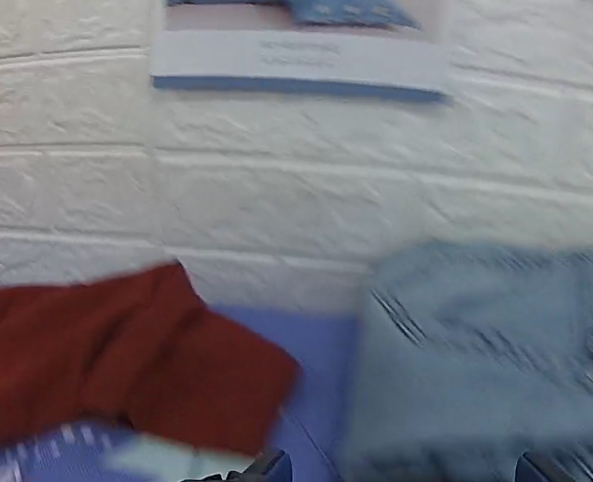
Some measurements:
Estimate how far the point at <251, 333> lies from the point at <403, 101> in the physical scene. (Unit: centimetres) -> 17.2 cm
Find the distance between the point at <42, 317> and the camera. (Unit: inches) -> 13.0 in
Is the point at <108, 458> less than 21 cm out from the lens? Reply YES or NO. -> NO
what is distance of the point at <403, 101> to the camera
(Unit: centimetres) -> 36.3 cm
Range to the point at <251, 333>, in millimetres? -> 329 mm
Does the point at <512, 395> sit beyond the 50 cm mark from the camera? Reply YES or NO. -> NO
